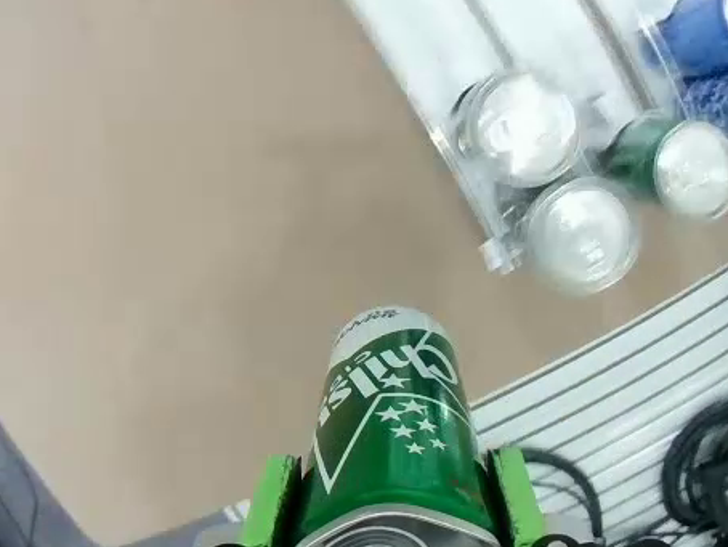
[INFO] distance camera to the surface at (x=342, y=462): 5 inches
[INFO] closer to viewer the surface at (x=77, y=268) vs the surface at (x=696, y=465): The surface at (x=77, y=268)
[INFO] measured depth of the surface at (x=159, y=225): 17 inches
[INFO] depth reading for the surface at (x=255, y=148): 16 inches
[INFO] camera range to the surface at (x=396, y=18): 15 inches
